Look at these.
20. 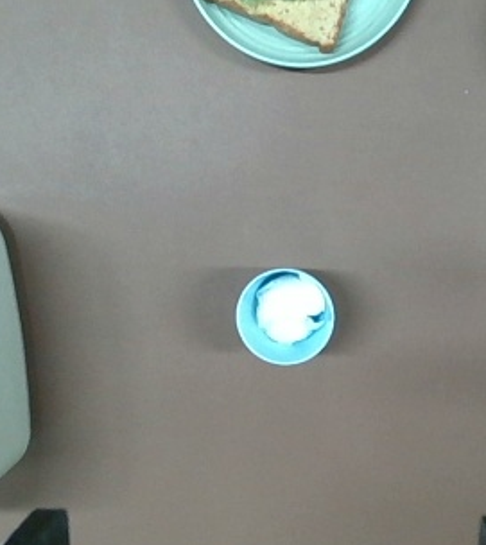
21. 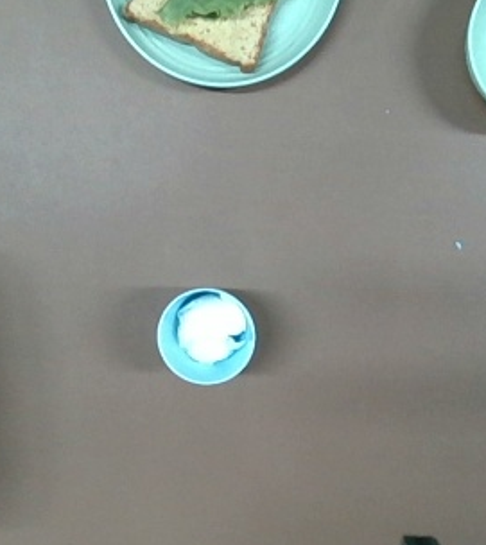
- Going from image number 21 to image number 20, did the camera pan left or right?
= left
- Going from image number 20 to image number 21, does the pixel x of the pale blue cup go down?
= yes
